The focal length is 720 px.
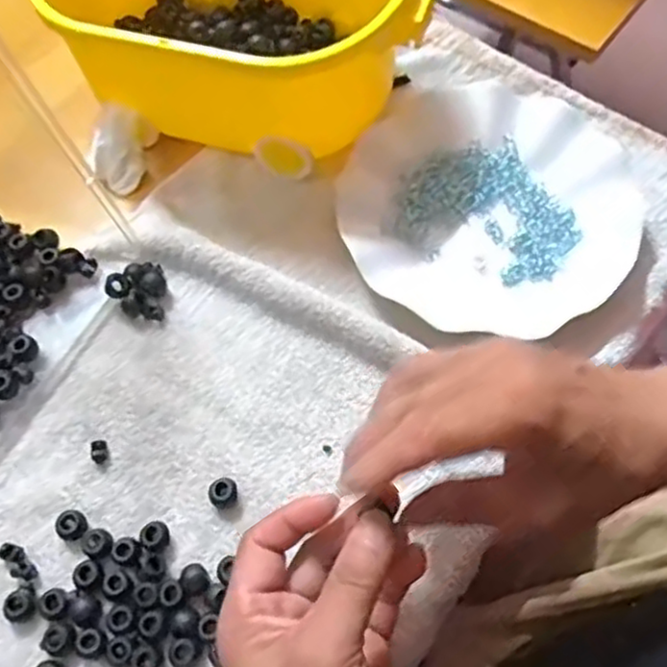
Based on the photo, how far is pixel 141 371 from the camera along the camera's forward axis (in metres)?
0.432

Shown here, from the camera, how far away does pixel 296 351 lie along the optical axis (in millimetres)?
433

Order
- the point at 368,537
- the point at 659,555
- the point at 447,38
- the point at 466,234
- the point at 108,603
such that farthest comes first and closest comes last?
the point at 447,38, the point at 466,234, the point at 659,555, the point at 108,603, the point at 368,537

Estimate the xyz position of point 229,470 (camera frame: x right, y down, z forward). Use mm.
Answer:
(-58, 77, 401)

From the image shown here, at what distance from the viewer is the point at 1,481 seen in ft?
1.333

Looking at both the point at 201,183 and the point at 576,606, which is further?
the point at 201,183

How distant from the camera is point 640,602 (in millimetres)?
381

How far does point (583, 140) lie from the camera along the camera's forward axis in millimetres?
478

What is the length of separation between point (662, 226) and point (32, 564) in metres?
0.425

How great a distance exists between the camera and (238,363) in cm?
43.0

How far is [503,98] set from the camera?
49.0 centimetres

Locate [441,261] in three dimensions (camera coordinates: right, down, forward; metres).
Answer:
(0.068, -0.045, 0.453)

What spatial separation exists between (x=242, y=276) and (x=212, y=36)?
191mm

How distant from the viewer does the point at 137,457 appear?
0.406 metres

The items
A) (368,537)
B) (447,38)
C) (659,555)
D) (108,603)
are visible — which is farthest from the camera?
(447,38)

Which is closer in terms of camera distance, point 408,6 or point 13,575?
point 13,575

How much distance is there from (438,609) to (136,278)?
0.856 feet

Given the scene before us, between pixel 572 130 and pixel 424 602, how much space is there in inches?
12.54

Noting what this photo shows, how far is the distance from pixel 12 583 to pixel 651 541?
35.4 cm

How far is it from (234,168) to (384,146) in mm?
103

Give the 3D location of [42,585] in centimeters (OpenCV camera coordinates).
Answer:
(-15.1, 13.1, 37.3)

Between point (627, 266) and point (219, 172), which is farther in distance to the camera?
point (219, 172)

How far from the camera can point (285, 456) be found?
404 mm
